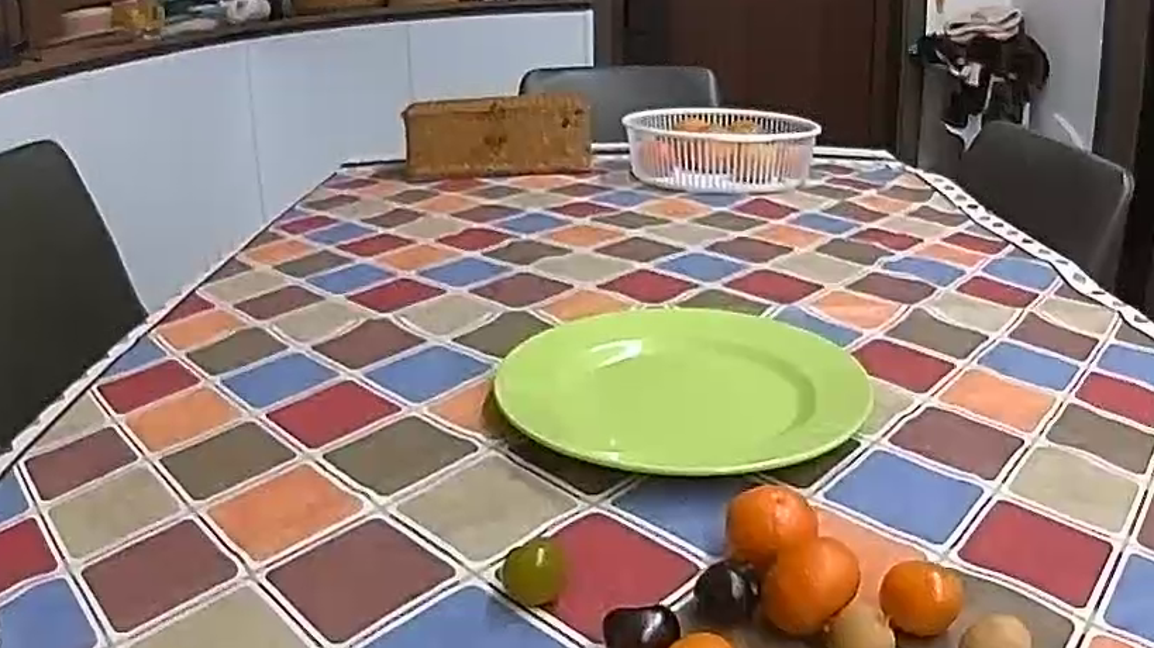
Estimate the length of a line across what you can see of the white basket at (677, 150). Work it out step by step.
True span ≈ 23.4 cm
Edges: (629, 147), (812, 152)
Span in pixels = √((812 - 629)² + (152 - 147)²) = 183 px
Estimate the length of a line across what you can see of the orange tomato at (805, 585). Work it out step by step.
True span ≈ 4.1 cm
Edges: (768, 620), (846, 547)
Span in pixels = √((846 - 768)² + (620 - 547)²) = 107 px
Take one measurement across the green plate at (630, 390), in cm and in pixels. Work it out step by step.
True span ≈ 21.7 cm
Edges: (495, 392), (871, 392)
Span in pixels = 871 - 495 = 376 px
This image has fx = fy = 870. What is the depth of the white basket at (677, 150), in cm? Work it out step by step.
Depth = focal length × true span / span in pixels = 870 × 23.4 / 183 = 111.2 cm
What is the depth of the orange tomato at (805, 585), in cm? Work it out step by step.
Depth = focal length × true span / span in pixels = 870 × 4.1 / 107 = 33.3 cm
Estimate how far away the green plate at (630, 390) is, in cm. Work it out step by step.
Depth = focal length × true span / span in pixels = 870 × 21.7 / 376 = 50.2 cm
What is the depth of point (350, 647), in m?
0.331
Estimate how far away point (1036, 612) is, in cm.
34.1
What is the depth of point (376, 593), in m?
0.362
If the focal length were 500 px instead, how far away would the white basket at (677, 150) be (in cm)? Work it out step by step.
Depth = focal length × true span / span in pixels = 500 × 23.4 / 183 = 63.9 cm
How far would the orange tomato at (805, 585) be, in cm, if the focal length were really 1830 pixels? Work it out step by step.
Depth = focal length × true span / span in pixels = 1830 × 4.1 / 107 = 70.1 cm
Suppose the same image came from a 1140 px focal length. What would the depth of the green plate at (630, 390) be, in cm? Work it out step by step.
Depth = focal length × true span / span in pixels = 1140 × 21.7 / 376 = 65.8 cm
